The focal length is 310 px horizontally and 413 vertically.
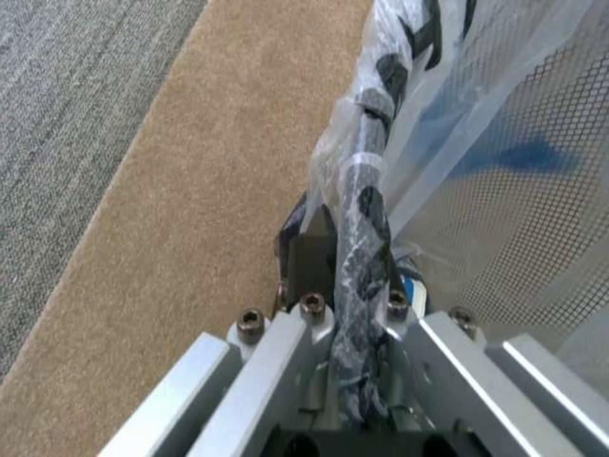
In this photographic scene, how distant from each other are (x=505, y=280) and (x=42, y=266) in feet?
1.566

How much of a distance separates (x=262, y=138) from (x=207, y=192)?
0.106 metres

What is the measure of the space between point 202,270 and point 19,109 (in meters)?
0.300

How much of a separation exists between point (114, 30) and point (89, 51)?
0.149ft

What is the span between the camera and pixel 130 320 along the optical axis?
0.362 m

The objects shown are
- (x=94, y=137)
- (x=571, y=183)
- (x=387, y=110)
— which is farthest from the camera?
(x=94, y=137)

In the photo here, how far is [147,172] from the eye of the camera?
419 millimetres

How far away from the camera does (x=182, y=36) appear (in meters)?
0.502

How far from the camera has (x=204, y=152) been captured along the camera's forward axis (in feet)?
1.462

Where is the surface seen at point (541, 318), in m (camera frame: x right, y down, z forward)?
(0.155, 0.043, 0.202)

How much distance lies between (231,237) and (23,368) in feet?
0.800

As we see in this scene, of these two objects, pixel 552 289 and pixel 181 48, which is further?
pixel 181 48

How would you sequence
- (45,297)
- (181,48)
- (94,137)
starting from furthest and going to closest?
(181,48), (94,137), (45,297)

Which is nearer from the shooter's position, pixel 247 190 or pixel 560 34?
pixel 560 34

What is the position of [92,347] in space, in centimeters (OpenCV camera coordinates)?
(-23.9, 9.8, 34.6)

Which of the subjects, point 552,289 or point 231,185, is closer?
point 552,289

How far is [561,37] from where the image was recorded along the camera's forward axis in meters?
0.157

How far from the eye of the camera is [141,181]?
413 millimetres

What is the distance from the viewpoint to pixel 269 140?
0.474 meters

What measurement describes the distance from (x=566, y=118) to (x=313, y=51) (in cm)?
44.3

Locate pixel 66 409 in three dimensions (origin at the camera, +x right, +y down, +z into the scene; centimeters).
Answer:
(-25.3, 14.1, 32.4)

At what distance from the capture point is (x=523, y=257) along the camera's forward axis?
0.674ft

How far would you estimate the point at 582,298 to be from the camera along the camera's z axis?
0.180 m
